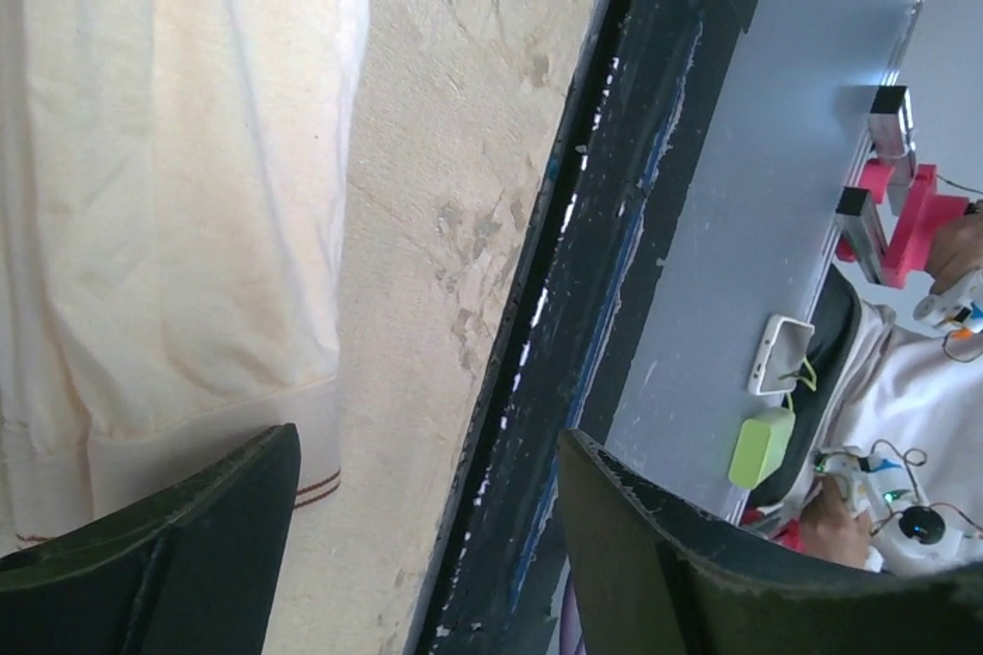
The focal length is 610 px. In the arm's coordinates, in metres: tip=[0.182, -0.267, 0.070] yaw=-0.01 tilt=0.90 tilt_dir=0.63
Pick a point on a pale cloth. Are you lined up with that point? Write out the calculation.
Pale cloth: pixel (153, 111)
Going straight down, the gripper lands at: (341, 394)
Error right in the image ~ -0.040 m
Error up in the image ~ 0.075 m
Image right, in the arm's axes = (cos(yaw), sin(yaw)) = (cos(-0.01), sin(-0.01)) = (1.000, -0.010)
Image up, in the arm's axes = (-sin(yaw), cos(yaw)) = (0.010, 1.000)
Move = error right * image right + error up * image up = -0.040 * (1.000, -0.010) + 0.075 * (0.010, 1.000) = (-0.039, 0.075) m
New position = tip + move = (0.182, -0.267) + (-0.039, 0.075) = (0.143, -0.192) m
Distance to move = sqrt((-0.039)**2 + 0.075**2) = 0.085 m
Lined up (within 0.02 m)? 0.085 >= 0.02, so no
